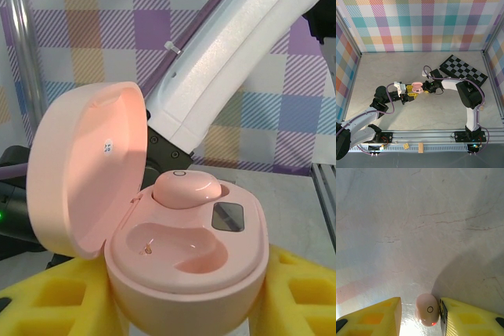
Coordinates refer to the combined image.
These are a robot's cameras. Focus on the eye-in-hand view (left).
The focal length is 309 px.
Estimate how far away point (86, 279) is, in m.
0.066
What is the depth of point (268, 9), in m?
0.232
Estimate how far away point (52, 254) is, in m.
0.449
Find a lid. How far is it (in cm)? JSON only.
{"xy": [84, 168], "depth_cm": 7.6}
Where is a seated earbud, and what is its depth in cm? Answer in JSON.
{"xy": [186, 188], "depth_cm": 8.8}
